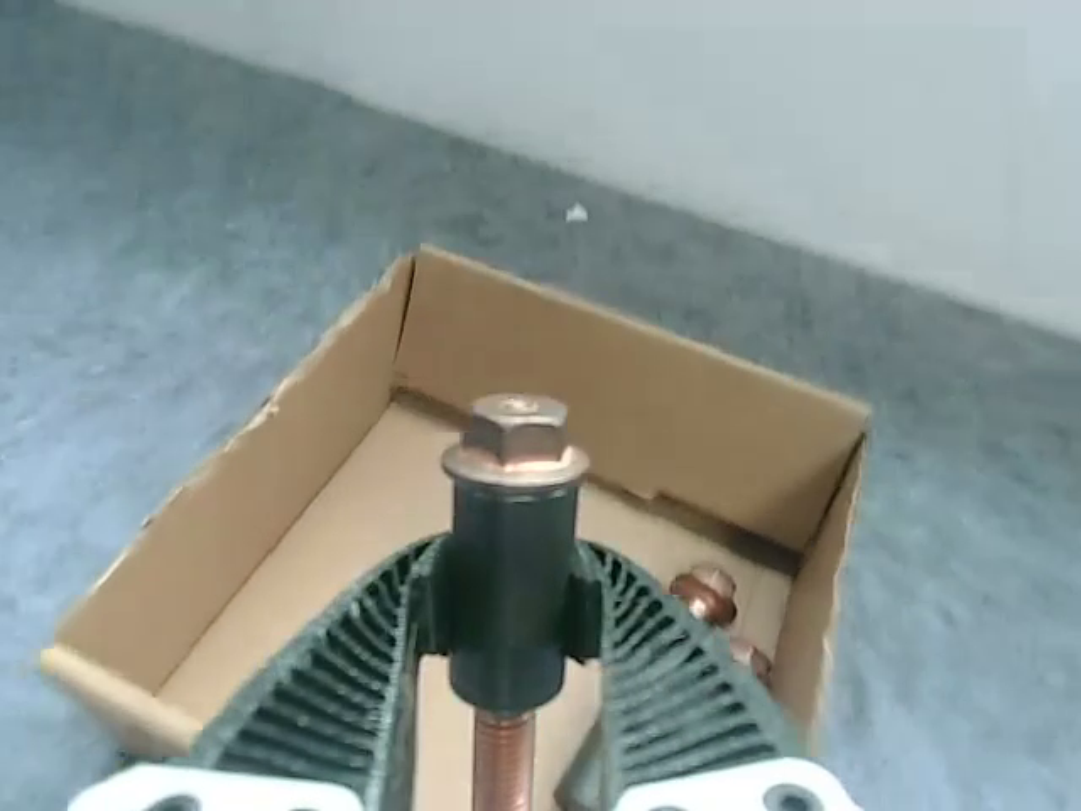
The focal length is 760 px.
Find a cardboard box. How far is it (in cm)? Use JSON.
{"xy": [727, 463], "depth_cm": 24.1}
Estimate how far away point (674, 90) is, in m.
0.34
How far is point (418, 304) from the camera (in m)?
0.26
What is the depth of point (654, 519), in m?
0.25
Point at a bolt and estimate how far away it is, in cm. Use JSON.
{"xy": [706, 587], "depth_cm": 21.9}
